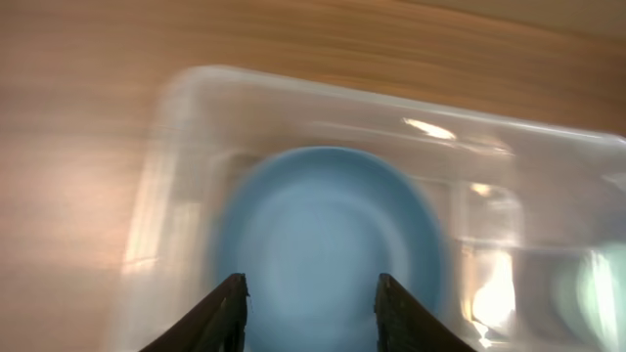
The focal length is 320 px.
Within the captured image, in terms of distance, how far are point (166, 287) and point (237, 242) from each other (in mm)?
83

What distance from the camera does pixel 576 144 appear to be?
41.7 cm

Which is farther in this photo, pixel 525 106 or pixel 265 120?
pixel 525 106

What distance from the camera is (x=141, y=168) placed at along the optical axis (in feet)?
1.070

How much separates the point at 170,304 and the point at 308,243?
0.468 feet

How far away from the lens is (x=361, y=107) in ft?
1.205

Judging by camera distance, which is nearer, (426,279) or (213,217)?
(426,279)

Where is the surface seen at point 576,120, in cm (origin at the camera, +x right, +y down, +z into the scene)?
(35.8, -7.6, 42.8)

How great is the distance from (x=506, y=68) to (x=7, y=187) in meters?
0.595

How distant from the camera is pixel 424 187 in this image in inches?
14.42

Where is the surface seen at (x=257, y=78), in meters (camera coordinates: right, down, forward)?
(-0.066, -0.115, 0.371)

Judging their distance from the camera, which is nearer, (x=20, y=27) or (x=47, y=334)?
(x=47, y=334)

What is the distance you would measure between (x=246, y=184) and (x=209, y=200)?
58 millimetres

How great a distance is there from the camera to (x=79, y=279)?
0.960 feet

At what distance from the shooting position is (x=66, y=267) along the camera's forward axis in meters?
0.293

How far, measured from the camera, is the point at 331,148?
0.971ft

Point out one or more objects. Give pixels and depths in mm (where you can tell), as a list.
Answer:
- blue bowl (328, 230): 313 mm
- container (292, 83)

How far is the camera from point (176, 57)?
1.190 ft
